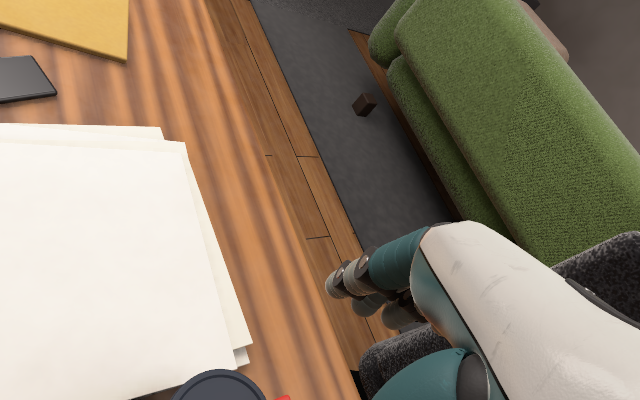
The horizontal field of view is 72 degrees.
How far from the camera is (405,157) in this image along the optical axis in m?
2.459

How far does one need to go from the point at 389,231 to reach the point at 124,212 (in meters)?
1.612

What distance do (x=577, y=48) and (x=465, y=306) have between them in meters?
4.892

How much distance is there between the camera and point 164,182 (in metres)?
0.572

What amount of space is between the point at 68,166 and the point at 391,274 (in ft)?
1.573

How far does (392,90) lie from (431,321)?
2240 mm

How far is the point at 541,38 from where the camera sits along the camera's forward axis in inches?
62.71

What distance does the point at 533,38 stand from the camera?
5.220ft

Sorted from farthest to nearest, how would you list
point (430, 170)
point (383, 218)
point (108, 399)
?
point (430, 170) → point (383, 218) → point (108, 399)

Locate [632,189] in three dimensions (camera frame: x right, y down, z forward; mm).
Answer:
(967, -32, 1360)

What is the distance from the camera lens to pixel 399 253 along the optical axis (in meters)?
0.154

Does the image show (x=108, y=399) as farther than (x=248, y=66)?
No

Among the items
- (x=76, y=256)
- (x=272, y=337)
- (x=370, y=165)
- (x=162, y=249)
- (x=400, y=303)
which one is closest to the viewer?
(x=400, y=303)

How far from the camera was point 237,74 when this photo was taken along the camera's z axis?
6.765 ft

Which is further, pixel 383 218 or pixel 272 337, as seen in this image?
pixel 383 218

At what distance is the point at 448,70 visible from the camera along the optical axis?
183.0cm

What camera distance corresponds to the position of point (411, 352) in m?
0.798

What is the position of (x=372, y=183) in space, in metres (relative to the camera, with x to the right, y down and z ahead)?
(0.258, -0.081, 2.158)

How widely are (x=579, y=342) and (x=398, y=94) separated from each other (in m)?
2.224

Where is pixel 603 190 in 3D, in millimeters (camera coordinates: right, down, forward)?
(913, -31, 1415)

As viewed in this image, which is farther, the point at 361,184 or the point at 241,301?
the point at 361,184

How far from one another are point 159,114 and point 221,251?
238mm

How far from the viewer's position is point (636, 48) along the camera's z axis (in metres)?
3.773
